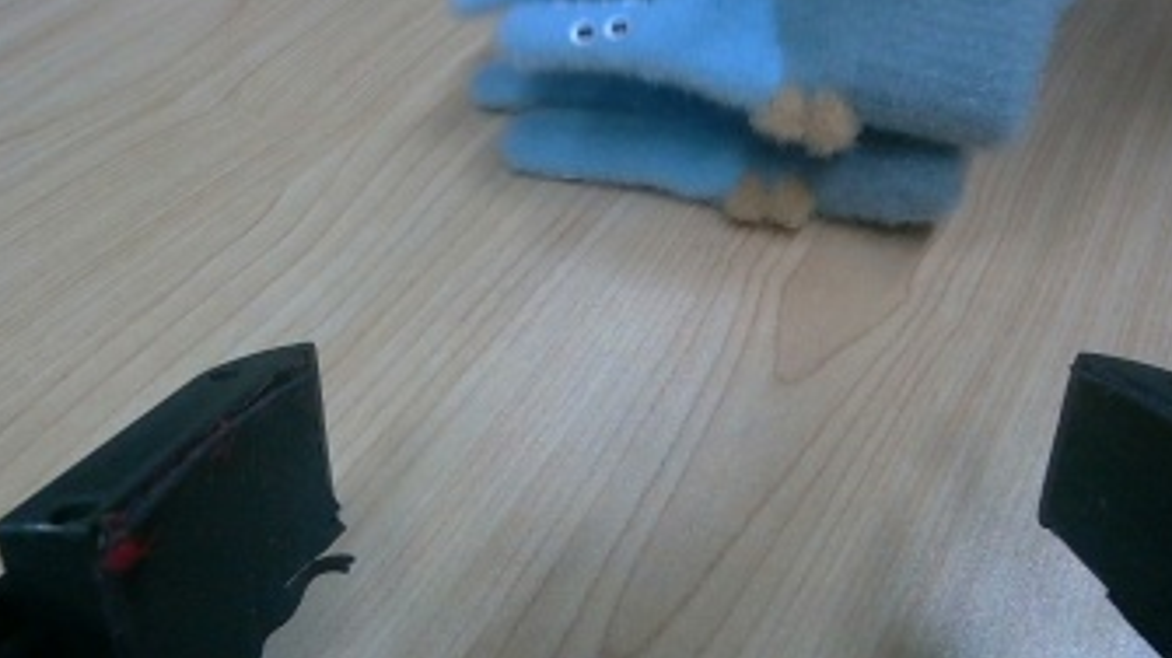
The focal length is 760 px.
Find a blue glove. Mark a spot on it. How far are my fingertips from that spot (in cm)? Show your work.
Where the fingertips would meet: pixel (680, 404), depth ≈ 11.4 cm
Blue glove: pixel (879, 29), depth ≈ 14.0 cm
Ahead = object depth − fingertip depth = 14.0 − 11.4 = 2.6 cm
Right of the fingertips ≈ 3.9 cm
Down from the fingertips ≈ -6.8 cm
Distance = √(ahead² + right² + down²) = √(2.6² + 3.9² + (-6.8)²) = 8.3 cm
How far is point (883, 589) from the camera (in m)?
0.117
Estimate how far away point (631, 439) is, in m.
0.137
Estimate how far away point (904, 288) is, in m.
0.153
